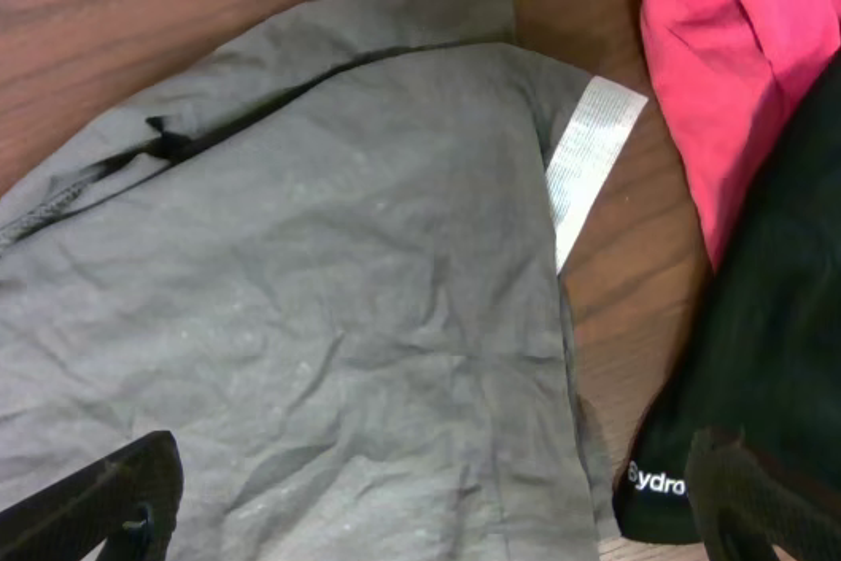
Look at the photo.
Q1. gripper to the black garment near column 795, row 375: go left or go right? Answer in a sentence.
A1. In this image, the black garment near column 795, row 375 sits on the gripper's right.

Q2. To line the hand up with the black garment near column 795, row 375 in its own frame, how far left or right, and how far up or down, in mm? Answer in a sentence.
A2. The in-plane displacement from the gripper axis to the black garment near column 795, row 375 amounts to 171 mm right and 68 mm down.

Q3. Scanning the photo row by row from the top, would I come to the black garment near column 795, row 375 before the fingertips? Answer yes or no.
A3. Yes.

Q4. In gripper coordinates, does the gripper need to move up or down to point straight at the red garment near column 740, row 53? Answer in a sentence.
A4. To aim directly at the red garment near column 740, row 53, the end effector must shift, in its own frame, up.

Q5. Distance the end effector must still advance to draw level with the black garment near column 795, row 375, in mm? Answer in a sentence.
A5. In the gripper's forward direction, the gap from the tips to the black garment near column 795, row 375 measures 130 mm.

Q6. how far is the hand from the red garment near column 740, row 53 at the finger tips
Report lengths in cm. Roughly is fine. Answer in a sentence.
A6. The distance separating the red garment near column 740, row 53 from the fingertips is 24 cm.

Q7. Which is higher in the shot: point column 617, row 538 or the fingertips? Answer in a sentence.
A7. The fingertips are higher in the shot.

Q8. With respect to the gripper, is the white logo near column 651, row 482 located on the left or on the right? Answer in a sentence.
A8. To reach the white logo near column 651, row 482, the hand has to go right.

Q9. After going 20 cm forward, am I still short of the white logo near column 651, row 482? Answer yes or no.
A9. No.

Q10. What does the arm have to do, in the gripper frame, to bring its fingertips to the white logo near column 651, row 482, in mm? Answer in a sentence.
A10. In the end effector's own frame, reaching the white logo near column 651, row 482 takes a move of 110 mm right, 125 mm down and 121 mm forward.

